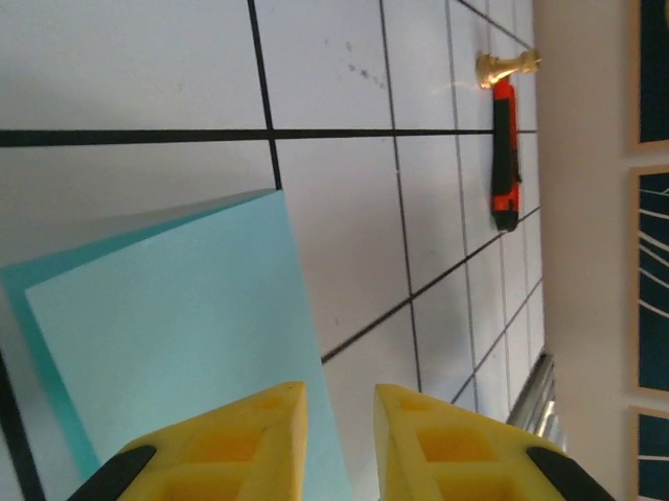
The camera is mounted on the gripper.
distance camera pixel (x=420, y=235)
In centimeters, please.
The camera is separated from pixel (x=420, y=235) by 26.6 cm.

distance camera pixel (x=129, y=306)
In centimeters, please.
The camera is separated from pixel (x=129, y=306) by 11.7 cm.

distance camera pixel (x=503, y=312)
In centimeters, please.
The camera is separated from pixel (x=503, y=312) by 42.3 cm.

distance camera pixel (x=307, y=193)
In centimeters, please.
The camera is separated from pixel (x=307, y=193) by 17.8 cm.

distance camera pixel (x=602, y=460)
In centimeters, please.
The camera is separated from pixel (x=602, y=460) by 65.0 cm.

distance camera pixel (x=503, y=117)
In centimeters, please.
The camera is separated from pixel (x=503, y=117) by 38.4 cm.

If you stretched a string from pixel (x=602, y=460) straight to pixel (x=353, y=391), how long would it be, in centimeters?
From pixel (x=602, y=460) to pixel (x=353, y=391) it is 66.2 cm.

